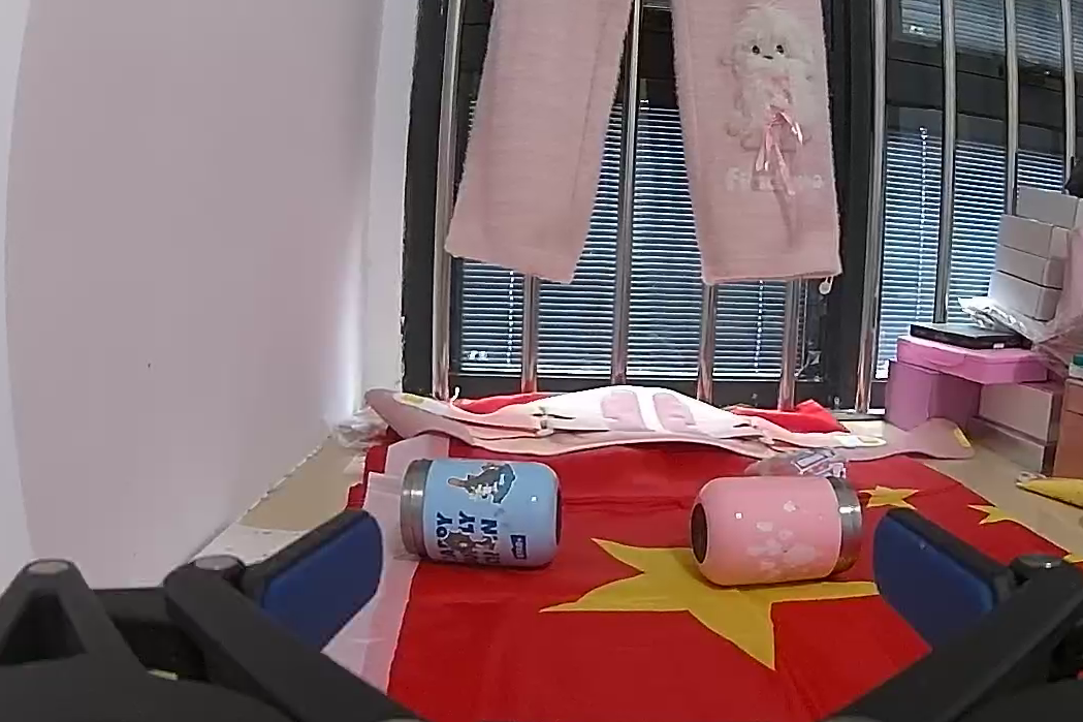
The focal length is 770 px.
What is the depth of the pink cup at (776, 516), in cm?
54.5
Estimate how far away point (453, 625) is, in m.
0.44
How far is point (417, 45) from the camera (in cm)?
107.7
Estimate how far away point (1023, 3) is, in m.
1.14
